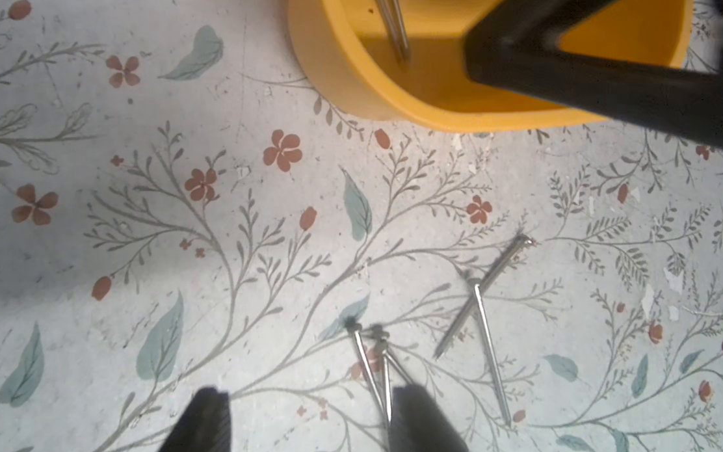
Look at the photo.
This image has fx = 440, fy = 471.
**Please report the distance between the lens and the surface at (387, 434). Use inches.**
The depth is 8.4 in.

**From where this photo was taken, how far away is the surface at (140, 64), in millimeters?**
I'd say 151 mm.

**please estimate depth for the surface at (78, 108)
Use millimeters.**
Maybe 143 mm.

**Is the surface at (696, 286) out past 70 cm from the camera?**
no

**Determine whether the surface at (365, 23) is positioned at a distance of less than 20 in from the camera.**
yes

